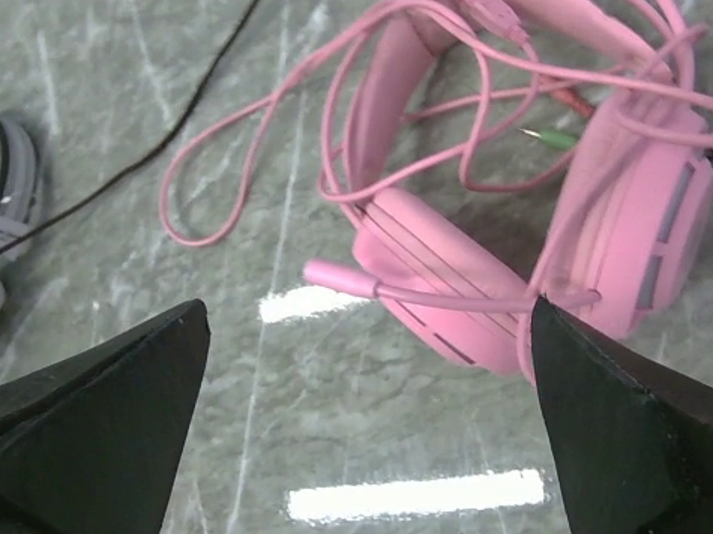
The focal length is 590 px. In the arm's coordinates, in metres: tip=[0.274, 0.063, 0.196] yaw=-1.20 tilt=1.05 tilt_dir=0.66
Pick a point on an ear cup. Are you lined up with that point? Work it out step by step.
Ear cup: pixel (407, 245)
Spot straight below the gripper: (463, 311)
Error right in the image: about -0.030 m
Error up in the image: about 0.027 m
Image right, in the arm's axes = (cos(yaw), sin(yaw)) = (cos(-1.20), sin(-1.20)) = (0.362, -0.932)
Image up, in the arm's axes = (-sin(yaw), cos(yaw)) = (0.932, 0.362)
Move = error right * image right + error up * image up = -0.030 * (0.362, -0.932) + 0.027 * (0.932, 0.362) = (0.014, 0.038) m
New position = tip + move = (0.274, 0.063) + (0.014, 0.038) = (0.288, 0.101) m
Length of the move = sqrt(0.014^2 + 0.038^2) = 0.040 m
Lined up (within 0.02 m)? 0.040 >= 0.02, so no
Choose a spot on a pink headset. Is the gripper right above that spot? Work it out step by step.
Pink headset: pixel (631, 215)
Spot straight below the gripper: (463, 311)
Error right in the image: about 0.056 m
Error up in the image: about 0.035 m
Image right, in the arm's axes = (cos(yaw), sin(yaw)) = (cos(-1.20), sin(-1.20)) = (0.362, -0.932)
Image up, in the arm's axes = (-sin(yaw), cos(yaw)) = (0.932, 0.362)
Move = error right * image right + error up * image up = 0.056 * (0.362, -0.932) + 0.035 * (0.932, 0.362) = (0.053, -0.040) m
New position = tip + move = (0.274, 0.063) + (0.053, -0.040) = (0.327, 0.023) m
Length of the move = sqrt(0.053^2 + (-0.040)^2) = 0.066 m
Lined up (within 0.02 m)? 0.066 >= 0.02, so no
